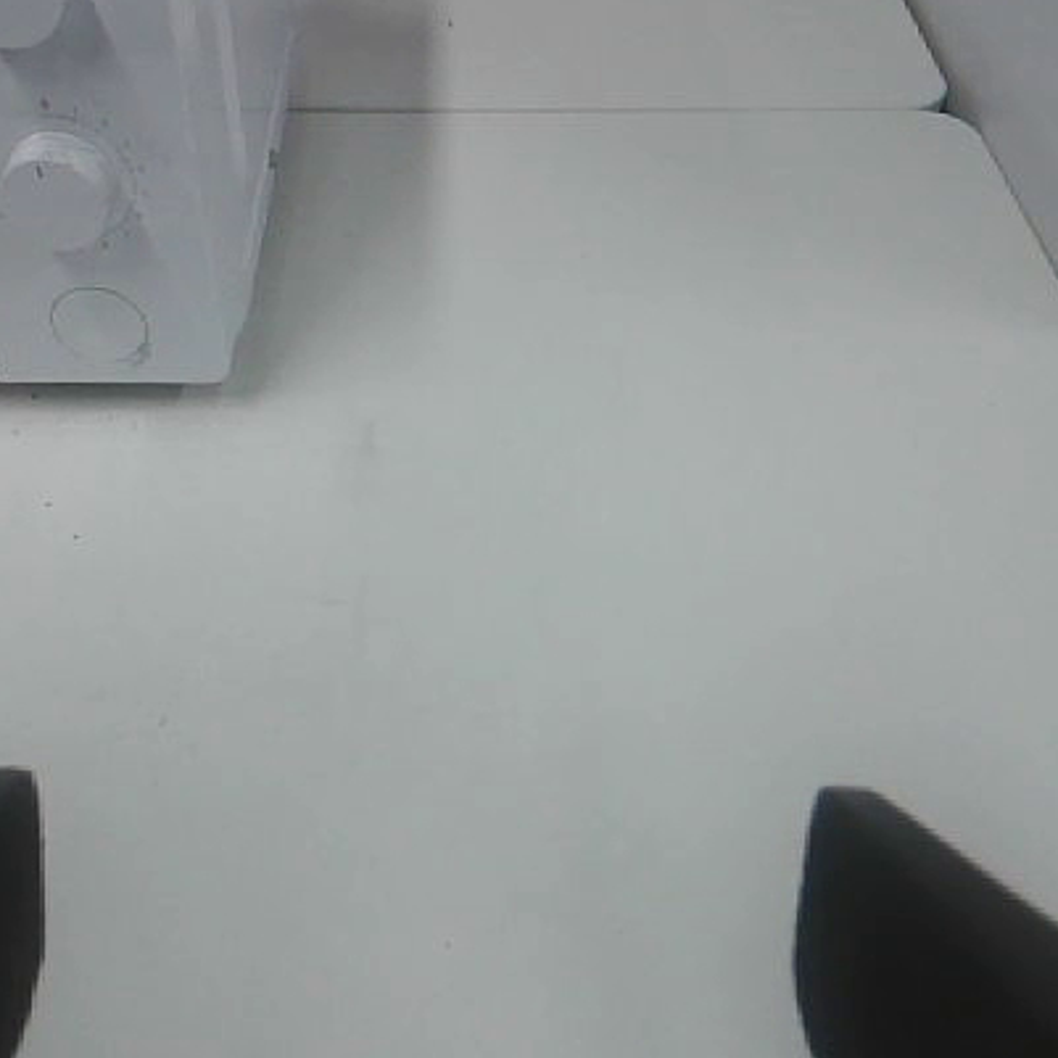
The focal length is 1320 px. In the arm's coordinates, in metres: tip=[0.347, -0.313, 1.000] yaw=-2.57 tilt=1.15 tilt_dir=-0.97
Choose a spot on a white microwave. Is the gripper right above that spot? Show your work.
White microwave: pixel (204, 101)
Where the gripper would land: below the image
Error right in the image ≈ -0.079 m
Error up in the image ≈ 0.363 m
Image right, in the arm's axes = (cos(yaw), sin(yaw)) = (cos(-2.57), sin(-2.57)) = (-0.841, -0.541)
Image up, in the arm's axes = (-sin(yaw), cos(yaw)) = (0.541, -0.841)
Move = error right × image right + error up × image up = -0.079 × (-0.841, -0.541) + 0.363 × (0.541, -0.841) = (0.263, -0.263) m
Target = tip + move = (0.347, -0.313) + (0.263, -0.263) = (0.610, -0.576) m
Length of the move = √(0.263² + (-0.263)²) = 0.372 m
Lined up (within 0.02 m)? 0.372 ≥ 0.02, so no
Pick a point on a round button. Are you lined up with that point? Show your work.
Round button: pixel (98, 328)
Where the gripper would land: below the image
Error right in the image ≈ -0.131 m
Error up in the image ≈ 0.342 m
Image right, in the arm's axes = (cos(yaw), sin(yaw)) = (cos(-2.57), sin(-2.57)) = (-0.841, -0.541)
Image up, in the arm's axes = (-sin(yaw), cos(yaw)) = (0.541, -0.841)
Move = error right × image right + error up × image up = -0.131 × (-0.841, -0.541) + 0.342 × (0.541, -0.841) = (0.295, -0.217) m
Target = tip + move = (0.347, -0.313) + (0.295, -0.217) = (0.642, -0.530) m
Length of the move = √(0.295² + (-0.217)²) = 0.366 m
Lined up (within 0.02 m)? 0.366 ≥ 0.02, so no
